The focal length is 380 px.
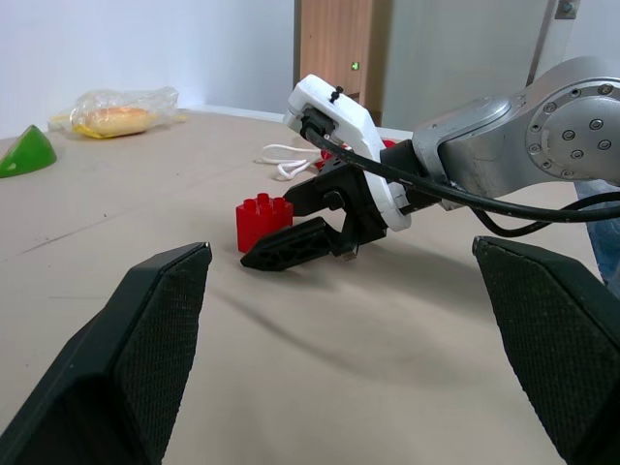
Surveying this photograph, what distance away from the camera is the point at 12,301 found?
24.0 cm

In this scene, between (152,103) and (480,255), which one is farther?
(152,103)

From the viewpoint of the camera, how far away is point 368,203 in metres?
0.25

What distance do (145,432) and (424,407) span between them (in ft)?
0.48

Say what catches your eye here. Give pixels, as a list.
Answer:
- wooden door (333, 47)

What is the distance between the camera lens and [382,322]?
22.8cm

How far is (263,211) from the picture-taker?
26.5 cm

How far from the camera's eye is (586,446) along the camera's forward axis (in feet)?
0.20

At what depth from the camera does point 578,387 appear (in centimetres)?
6.4

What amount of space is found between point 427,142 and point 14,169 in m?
0.48

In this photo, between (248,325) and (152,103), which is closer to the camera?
(248,325)

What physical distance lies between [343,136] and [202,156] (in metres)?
0.35

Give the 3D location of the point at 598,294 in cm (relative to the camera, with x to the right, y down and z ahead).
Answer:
(5.0, 1.1, 6.5)

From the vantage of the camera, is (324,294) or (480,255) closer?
(480,255)

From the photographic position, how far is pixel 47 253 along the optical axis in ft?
0.97

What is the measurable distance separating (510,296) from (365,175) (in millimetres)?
165

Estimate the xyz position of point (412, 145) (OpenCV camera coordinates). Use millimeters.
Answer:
(63, -55, 239)

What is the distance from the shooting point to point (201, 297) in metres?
0.09
